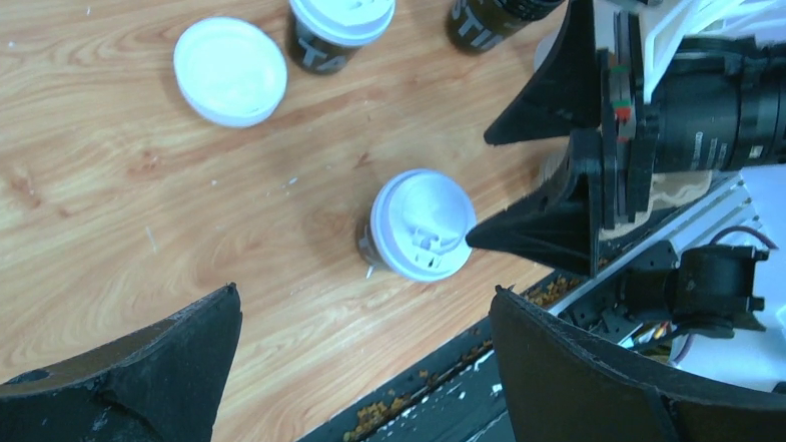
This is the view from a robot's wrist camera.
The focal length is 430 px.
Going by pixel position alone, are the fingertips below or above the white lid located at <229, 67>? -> below
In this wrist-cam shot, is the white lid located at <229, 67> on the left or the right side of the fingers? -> left
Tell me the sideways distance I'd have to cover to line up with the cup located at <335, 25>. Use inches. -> 1.0 in left
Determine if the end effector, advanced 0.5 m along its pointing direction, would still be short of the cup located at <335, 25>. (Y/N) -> N
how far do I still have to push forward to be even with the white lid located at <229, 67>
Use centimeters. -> 27.1 cm
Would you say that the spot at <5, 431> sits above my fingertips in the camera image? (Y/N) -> N
